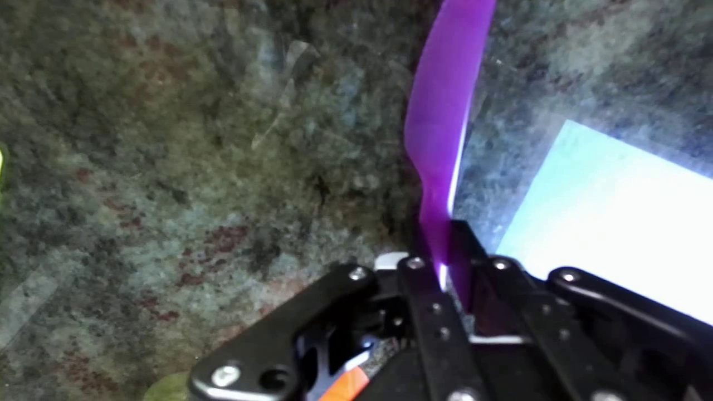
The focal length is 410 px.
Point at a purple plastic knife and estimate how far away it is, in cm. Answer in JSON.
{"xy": [449, 64], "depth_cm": 13.2}
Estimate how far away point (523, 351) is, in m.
0.092
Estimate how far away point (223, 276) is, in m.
0.176
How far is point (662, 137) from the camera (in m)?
0.172
